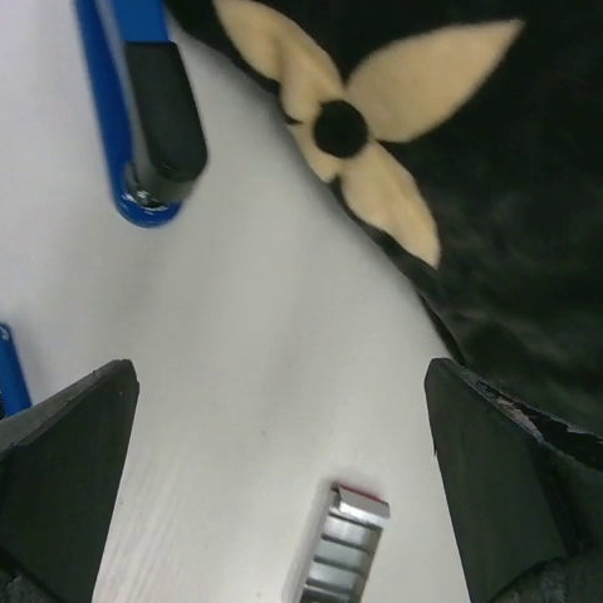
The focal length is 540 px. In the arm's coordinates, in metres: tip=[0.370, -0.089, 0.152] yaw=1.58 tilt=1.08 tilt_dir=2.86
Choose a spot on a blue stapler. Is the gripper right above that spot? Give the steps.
Blue stapler: at (140, 82)
Where the gripper would land: (150, 371)
Gap right in the image ≈ -0.022 m
Gap up in the image ≈ 0.119 m
Image right, in the arm's axes = (cos(yaw), sin(yaw)) = (cos(1.58), sin(1.58)) = (-0.009, 1.000)
Image up, in the arm's axes = (-sin(yaw), cos(yaw)) = (-1.000, -0.009)
Move = gap right × image right + gap up × image up = -0.022 × (-0.009, 1.000) + 0.119 × (-1.000, -0.009) = (-0.119, -0.023) m
Goal = tip + move = (0.370, -0.089) + (-0.119, -0.023) = (0.251, -0.112) m
Length of the move = √((-0.119)² + (-0.023)²) = 0.121 m
Lined up (within 0.02 m)? 0.121 ≥ 0.02, so no
